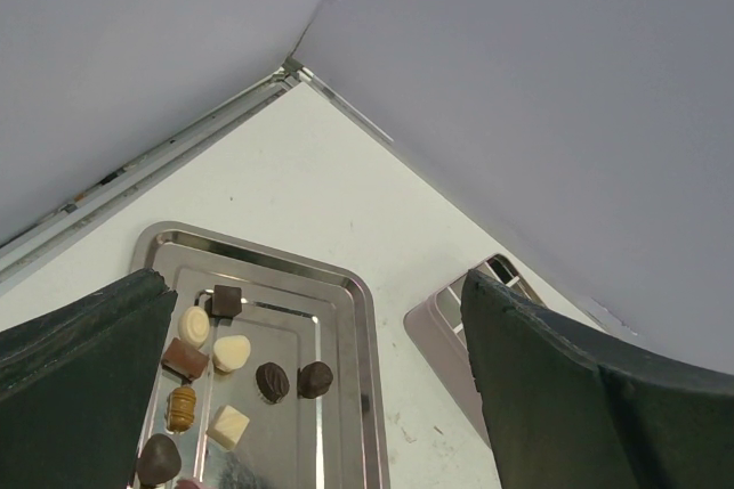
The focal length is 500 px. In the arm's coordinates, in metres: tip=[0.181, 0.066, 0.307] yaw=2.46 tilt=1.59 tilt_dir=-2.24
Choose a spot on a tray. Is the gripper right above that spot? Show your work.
Tray: pixel (362, 318)
Spot straight below the gripper: (120, 484)
Offset right in the picture ≈ 0.204 m
Offset up in the picture ≈ 0.188 m
Picture right, in the arm's axes = (cos(yaw), sin(yaw)) = (cos(2.46), sin(2.46)) = (-0.777, 0.630)
Picture up, in the arm's axes = (-sin(yaw), cos(yaw)) = (-0.630, -0.777)
Move = offset right × picture right + offset up × picture up = 0.204 × (-0.777, 0.630) + 0.188 × (-0.630, -0.777) = (-0.277, -0.018) m
Goal = tip + move = (0.181, 0.066) + (-0.277, -0.018) = (-0.096, 0.048) m
Length of the move = √((-0.277)² + (-0.018)²) = 0.278 m
Lined up (within 0.02 m)? 0.278 ≥ 0.02, so no
